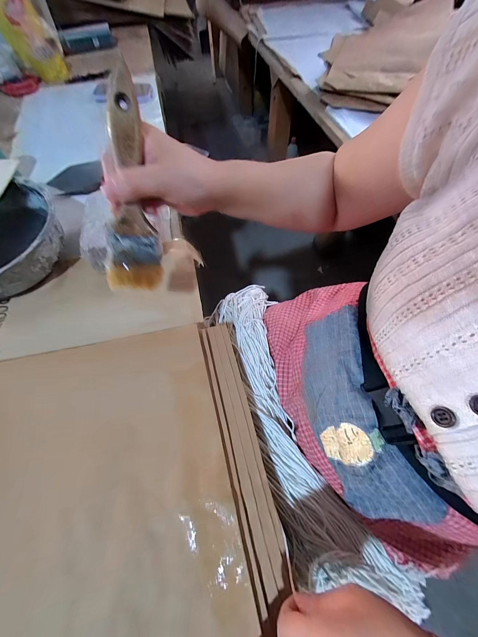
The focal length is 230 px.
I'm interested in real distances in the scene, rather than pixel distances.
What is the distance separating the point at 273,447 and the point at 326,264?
3.567 feet

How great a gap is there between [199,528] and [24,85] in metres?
1.223

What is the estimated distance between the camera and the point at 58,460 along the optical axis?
0.246m

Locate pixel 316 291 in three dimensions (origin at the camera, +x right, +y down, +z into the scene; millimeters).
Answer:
(146, -51, 442)

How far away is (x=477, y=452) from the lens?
14.6cm

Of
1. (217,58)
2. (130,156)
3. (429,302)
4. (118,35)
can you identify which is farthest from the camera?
(217,58)

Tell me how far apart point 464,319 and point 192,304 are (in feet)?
1.024

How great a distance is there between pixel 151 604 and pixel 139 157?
1.253ft

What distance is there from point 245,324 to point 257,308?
0.160 ft

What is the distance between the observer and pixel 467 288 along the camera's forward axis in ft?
0.468

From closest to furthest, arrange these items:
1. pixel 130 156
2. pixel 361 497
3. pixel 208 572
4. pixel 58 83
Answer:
pixel 130 156 < pixel 208 572 < pixel 361 497 < pixel 58 83

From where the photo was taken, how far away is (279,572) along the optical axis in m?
0.237

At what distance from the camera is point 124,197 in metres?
0.202

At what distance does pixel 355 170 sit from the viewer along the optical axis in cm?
24.5

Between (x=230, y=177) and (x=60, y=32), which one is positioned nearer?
(x=230, y=177)

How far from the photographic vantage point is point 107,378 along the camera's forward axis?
0.296m

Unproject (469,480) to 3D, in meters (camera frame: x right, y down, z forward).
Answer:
(0.148, 0.105, 0.151)

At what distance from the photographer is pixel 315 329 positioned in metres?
0.323

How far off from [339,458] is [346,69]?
124.7 centimetres

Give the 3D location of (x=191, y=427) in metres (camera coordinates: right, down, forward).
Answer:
(-0.057, 0.131, 0.281)

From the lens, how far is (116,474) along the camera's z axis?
243mm

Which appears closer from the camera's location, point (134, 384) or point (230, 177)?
point (230, 177)
